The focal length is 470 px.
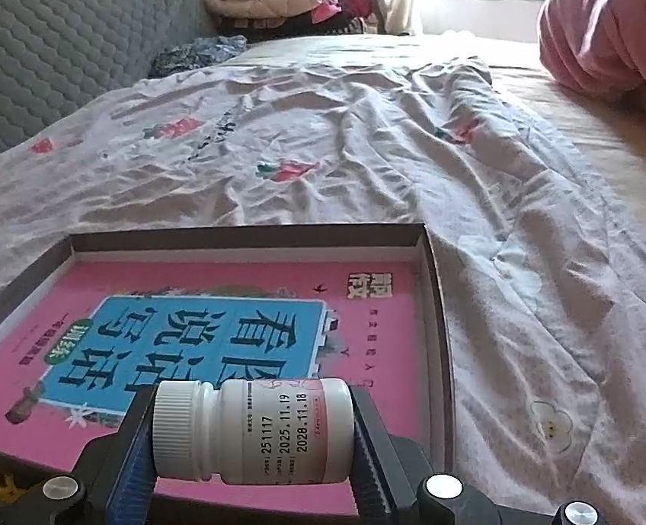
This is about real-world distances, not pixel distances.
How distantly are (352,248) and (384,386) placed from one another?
5.18 inches

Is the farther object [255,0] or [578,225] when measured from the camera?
[255,0]

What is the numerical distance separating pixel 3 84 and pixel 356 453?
105.4 centimetres

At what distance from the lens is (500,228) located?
0.40m

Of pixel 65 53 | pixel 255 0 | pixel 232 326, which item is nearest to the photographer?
pixel 232 326

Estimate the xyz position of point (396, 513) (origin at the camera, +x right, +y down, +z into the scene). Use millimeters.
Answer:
(14, 42, 71)

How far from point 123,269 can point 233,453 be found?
30.8cm

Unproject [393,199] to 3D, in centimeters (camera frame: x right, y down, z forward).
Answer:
(6.8, -6.0, 44.3)

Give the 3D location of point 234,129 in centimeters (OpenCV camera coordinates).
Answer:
(-12.4, -19.2, 65.2)

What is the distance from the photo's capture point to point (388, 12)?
2288mm

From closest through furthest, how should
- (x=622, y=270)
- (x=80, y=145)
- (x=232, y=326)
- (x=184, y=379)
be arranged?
(x=184, y=379) < (x=232, y=326) < (x=622, y=270) < (x=80, y=145)

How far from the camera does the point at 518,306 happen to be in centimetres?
29.1

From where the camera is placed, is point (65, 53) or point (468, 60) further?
point (65, 53)

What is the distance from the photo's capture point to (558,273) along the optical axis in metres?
0.32

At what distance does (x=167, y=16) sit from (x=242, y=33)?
448 millimetres

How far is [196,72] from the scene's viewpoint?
3.498 feet

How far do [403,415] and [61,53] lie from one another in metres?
1.16

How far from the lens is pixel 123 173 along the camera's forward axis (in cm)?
55.0

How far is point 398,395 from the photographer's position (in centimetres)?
23.3

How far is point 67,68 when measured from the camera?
38.40 inches

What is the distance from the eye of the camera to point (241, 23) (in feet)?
5.80

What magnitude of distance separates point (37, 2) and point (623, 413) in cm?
127.8
